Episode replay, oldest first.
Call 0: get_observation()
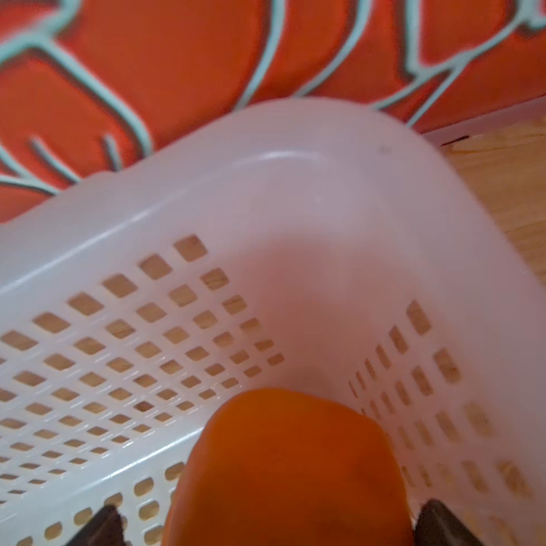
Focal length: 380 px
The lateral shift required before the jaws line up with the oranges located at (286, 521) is 0.1 in right.
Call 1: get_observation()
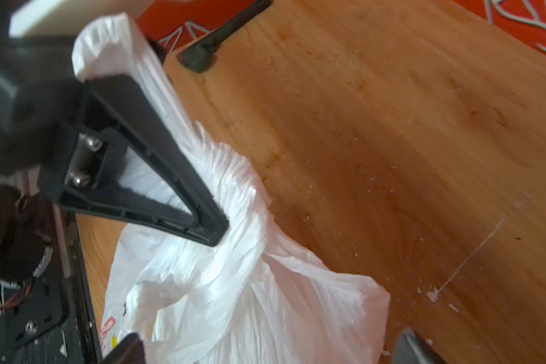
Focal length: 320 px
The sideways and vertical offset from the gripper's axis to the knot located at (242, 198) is 0.5 in left and 0.5 in up.
